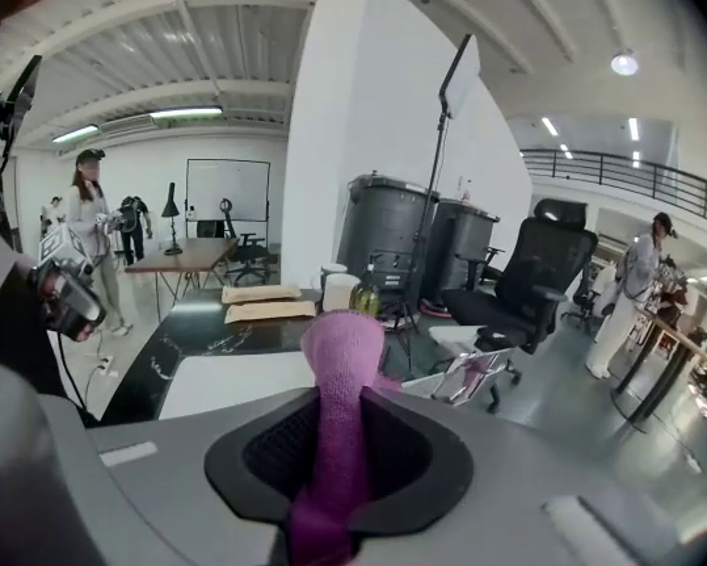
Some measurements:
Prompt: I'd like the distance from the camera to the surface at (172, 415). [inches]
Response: Depth: 6.8 inches.

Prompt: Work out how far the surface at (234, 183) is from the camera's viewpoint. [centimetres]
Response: About 243.1 centimetres.

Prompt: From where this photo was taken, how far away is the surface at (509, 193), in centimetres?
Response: Estimated at 227.0 centimetres.

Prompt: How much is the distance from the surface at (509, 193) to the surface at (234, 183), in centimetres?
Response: roughly 391.5 centimetres

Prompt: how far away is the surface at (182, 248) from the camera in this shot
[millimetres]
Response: Approximately 1273 millimetres.

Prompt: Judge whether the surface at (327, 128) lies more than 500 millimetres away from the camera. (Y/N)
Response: Y

